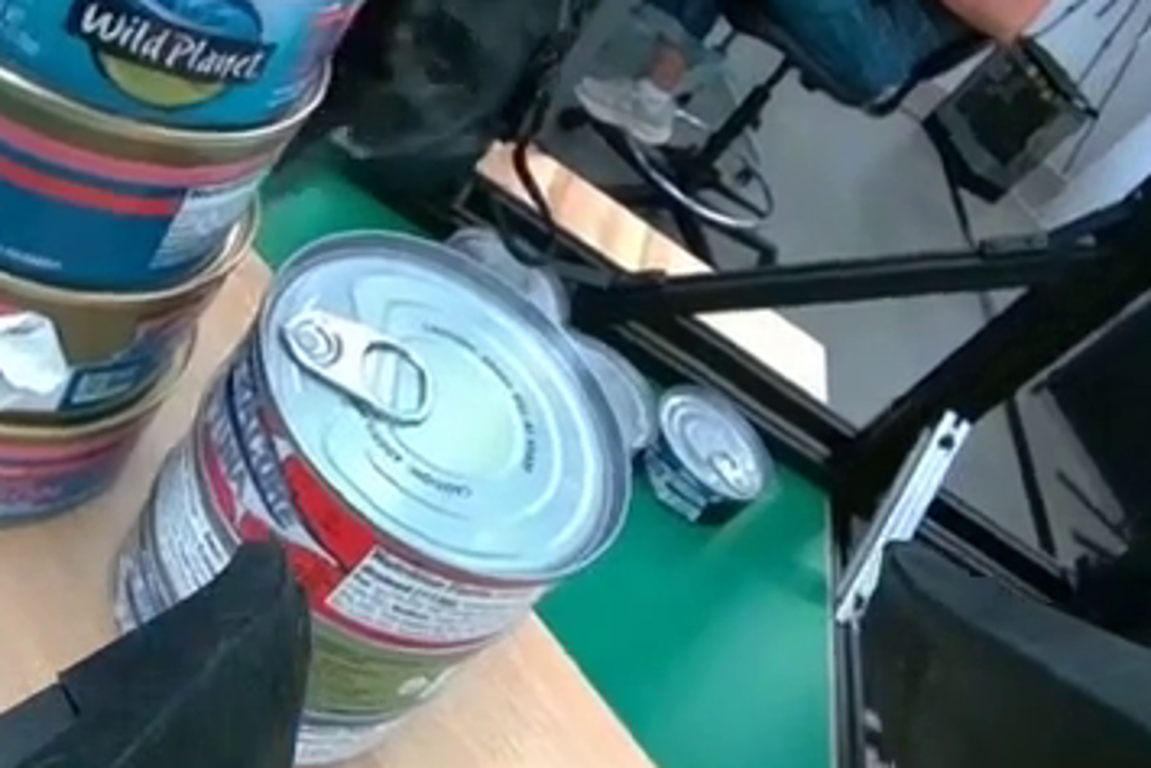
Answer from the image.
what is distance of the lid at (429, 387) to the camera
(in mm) ~205 mm
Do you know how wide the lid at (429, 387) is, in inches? ~3.2 in
